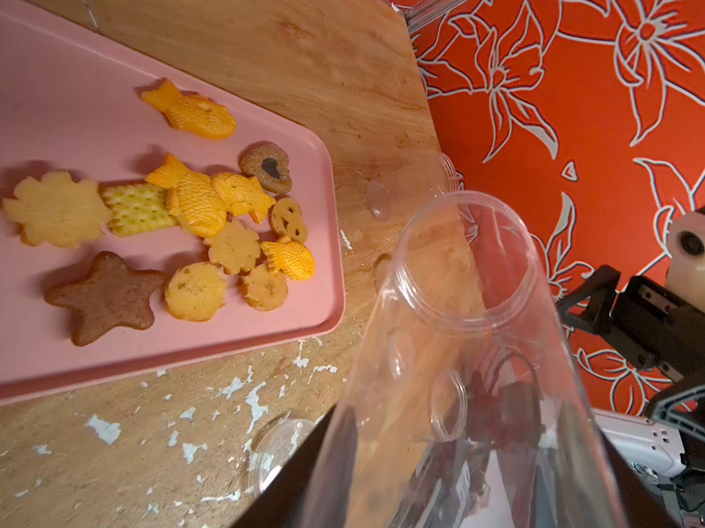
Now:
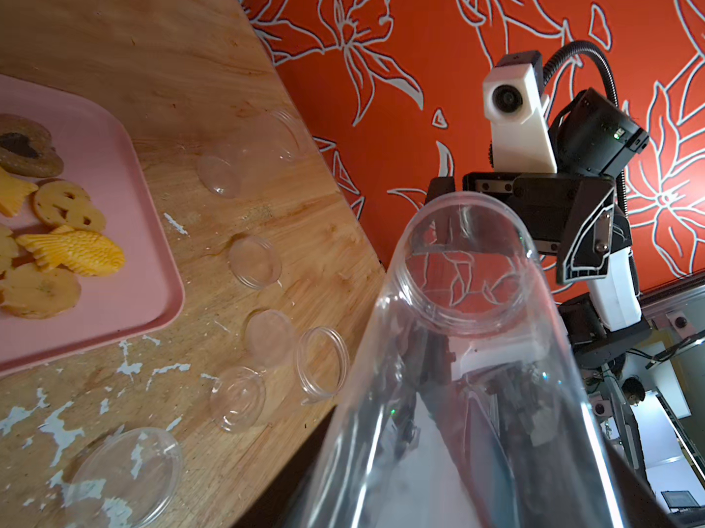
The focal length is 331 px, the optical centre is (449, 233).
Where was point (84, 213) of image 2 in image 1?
[296, 226]
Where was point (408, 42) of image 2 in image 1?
[554, 94]
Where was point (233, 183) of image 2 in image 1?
[386, 207]
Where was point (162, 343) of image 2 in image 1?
[323, 344]
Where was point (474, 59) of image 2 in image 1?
[620, 118]
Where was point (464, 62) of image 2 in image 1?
[610, 120]
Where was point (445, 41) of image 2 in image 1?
[594, 97]
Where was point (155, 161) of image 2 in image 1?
[341, 184]
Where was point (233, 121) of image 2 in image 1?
[394, 151]
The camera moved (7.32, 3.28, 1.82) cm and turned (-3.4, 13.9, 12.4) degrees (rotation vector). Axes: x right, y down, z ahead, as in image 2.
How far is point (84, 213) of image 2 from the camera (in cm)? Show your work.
Same point in image 1: (296, 226)
Lens distortion: small
Corrected for the turn = (296, 226) rotated by (3.4, -13.9, -12.4) degrees = (185, 252)
Shift in x = 185 - 84 = 101 px
Pixels from centre = 185 - 449 = -264 px
Depth = (focal length * move right - pixels from centre * move ahead) / shift = (331 * 7.32 - (-264) * 1.82) / 101 = (2422.92 - (-480.48)) / 101 = 2903.4 / 101 = 28.7 cm
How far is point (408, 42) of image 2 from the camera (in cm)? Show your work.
Same point in image 1: (554, 94)
Lens distortion: small, but non-square pixels can throw off triangulation
Depth: about 71.5 cm
